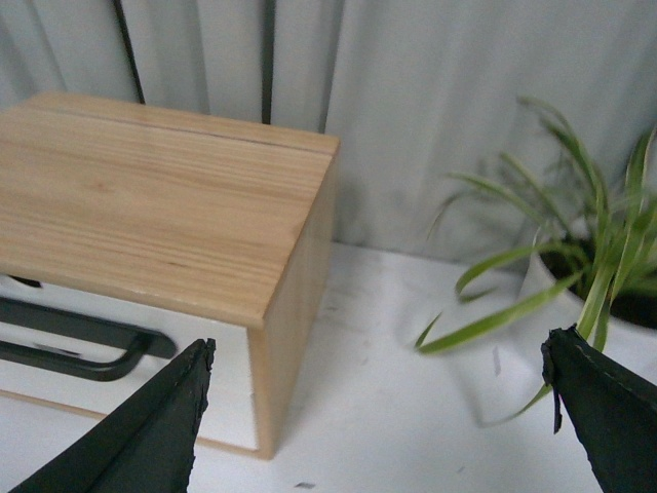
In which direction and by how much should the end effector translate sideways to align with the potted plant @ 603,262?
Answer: From here, 240 mm right.
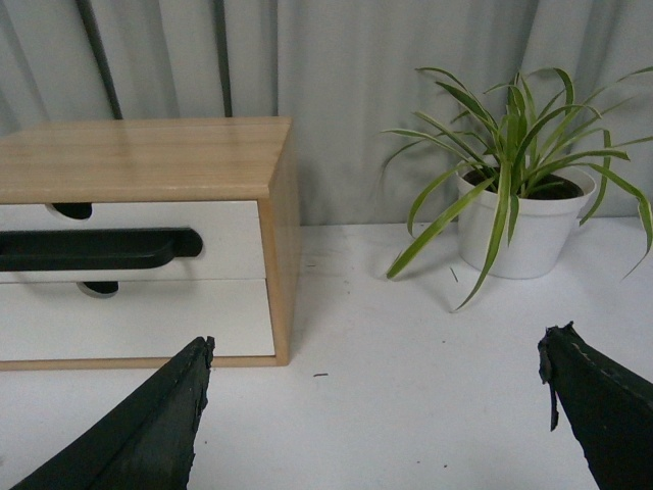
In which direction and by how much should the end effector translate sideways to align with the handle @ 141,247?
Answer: From here, 161 mm left.
